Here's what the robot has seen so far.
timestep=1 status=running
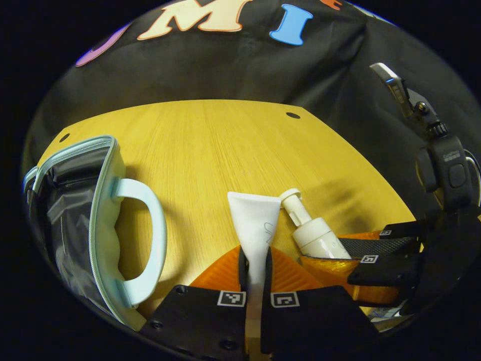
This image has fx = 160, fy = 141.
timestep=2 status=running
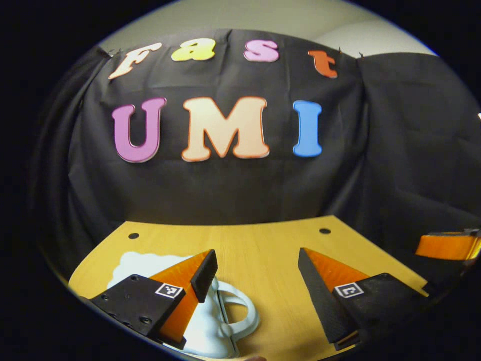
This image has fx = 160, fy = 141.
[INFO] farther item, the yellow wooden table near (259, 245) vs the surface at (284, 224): surface at (284, 224)
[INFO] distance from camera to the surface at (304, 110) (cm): 58.2
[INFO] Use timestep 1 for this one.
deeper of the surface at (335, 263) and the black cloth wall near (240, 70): black cloth wall near (240, 70)
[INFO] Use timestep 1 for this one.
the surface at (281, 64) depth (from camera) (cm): 44.6
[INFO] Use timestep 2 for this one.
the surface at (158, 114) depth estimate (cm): 56.0
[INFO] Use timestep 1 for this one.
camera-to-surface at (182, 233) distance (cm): 17.5
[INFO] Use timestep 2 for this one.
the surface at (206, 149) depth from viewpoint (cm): 62.5
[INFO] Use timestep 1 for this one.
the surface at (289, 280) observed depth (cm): 7.9
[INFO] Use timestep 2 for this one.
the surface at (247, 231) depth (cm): 59.6
